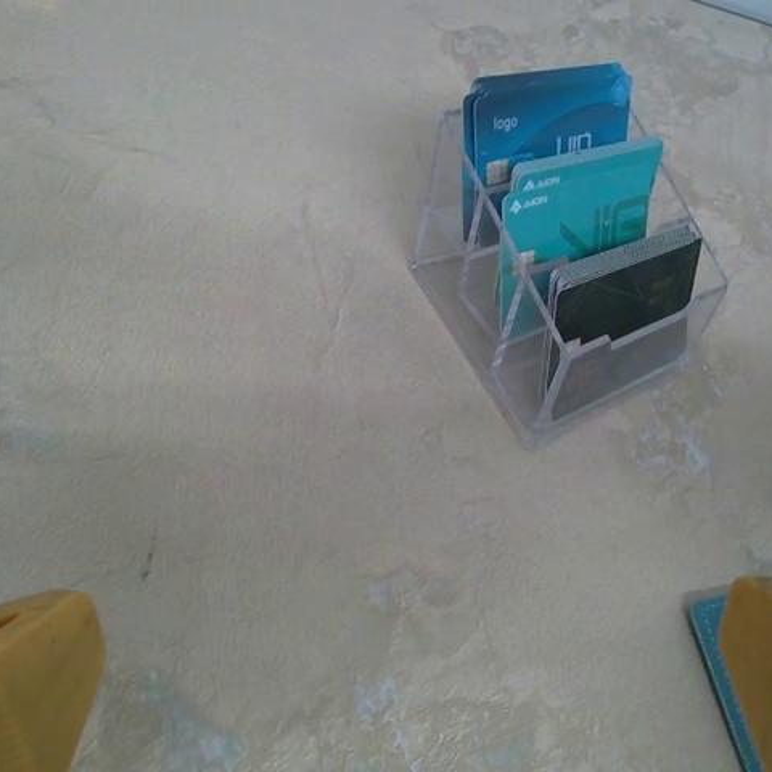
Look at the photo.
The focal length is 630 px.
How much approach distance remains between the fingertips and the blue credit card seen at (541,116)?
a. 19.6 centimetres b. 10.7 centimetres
a
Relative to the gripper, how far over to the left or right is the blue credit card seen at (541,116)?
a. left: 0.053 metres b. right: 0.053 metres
b
